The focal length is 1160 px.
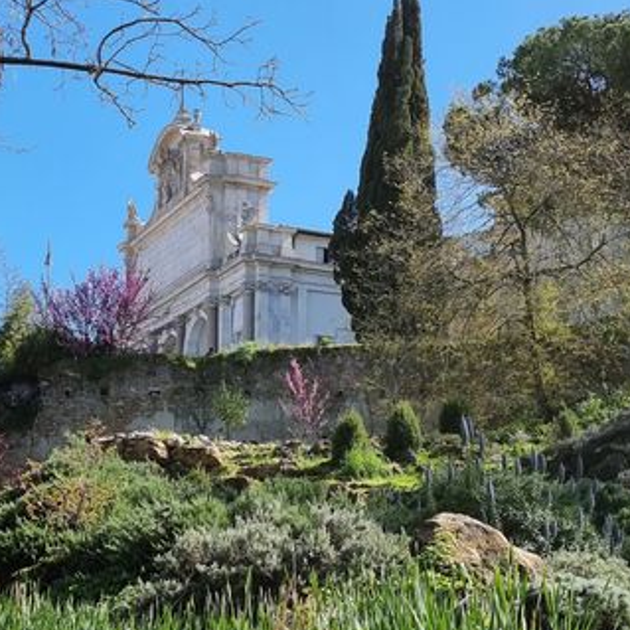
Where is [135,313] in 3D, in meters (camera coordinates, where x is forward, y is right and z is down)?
(28.15, -4.32, -0.06)

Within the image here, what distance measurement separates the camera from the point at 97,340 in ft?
85.1

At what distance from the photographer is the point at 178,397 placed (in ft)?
81.8

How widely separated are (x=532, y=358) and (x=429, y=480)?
8872 millimetres

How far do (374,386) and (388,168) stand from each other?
5.98 meters

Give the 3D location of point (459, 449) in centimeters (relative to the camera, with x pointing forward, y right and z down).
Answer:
(1851, 230, 214)

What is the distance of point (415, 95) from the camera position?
2998 centimetres

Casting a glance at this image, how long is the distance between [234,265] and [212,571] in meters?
30.0

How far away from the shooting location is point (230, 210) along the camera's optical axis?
1590 inches

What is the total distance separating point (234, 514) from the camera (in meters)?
10.8

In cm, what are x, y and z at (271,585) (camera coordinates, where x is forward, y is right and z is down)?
(859, -31, 198)

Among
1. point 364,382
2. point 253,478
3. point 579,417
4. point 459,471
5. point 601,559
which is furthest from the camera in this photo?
point 364,382

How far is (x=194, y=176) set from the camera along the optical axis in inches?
1705

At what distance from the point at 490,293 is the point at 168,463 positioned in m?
6.91

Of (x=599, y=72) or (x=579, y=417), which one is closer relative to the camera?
(x=579, y=417)

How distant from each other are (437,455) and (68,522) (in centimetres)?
772

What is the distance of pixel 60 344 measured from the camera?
25.2 metres

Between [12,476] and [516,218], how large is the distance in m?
9.67

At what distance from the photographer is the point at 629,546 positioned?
10.5 metres

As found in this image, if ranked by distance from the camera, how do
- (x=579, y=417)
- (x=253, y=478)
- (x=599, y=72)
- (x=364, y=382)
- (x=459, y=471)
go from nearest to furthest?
(x=459, y=471), (x=253, y=478), (x=579, y=417), (x=364, y=382), (x=599, y=72)

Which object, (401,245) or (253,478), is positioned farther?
(401,245)

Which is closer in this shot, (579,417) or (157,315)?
(579,417)

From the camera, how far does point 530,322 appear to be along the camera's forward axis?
19.9 meters
